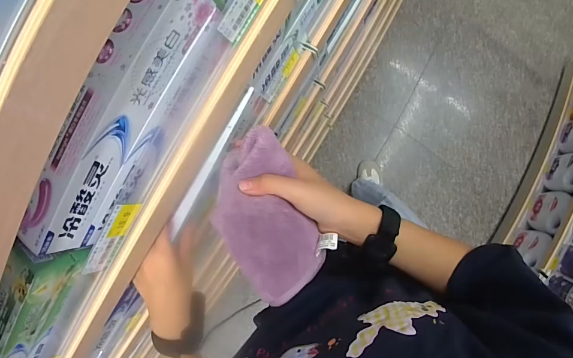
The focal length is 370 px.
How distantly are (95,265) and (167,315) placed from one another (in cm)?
12.4

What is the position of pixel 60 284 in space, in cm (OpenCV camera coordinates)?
(-18.9, 9.4, 26.2)

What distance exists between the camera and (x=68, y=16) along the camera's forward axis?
0.117 m

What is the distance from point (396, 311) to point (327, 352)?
64 millimetres

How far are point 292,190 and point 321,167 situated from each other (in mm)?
1137

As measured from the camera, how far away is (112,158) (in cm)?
24.4

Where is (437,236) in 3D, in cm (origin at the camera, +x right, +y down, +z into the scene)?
(16.6, 6.1, 37.2)

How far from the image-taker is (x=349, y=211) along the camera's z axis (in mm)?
368

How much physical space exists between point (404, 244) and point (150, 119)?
0.273m

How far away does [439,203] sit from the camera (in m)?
1.435

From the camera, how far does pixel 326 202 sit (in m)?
0.363

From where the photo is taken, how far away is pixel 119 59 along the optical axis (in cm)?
20.6

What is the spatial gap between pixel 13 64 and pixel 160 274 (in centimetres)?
31.3

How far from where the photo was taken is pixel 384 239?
0.363 m

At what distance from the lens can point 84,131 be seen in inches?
8.26

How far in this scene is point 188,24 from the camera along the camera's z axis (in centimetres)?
23.3

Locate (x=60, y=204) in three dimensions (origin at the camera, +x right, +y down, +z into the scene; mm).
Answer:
(-153, 18, 216)

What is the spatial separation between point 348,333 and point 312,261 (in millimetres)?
102
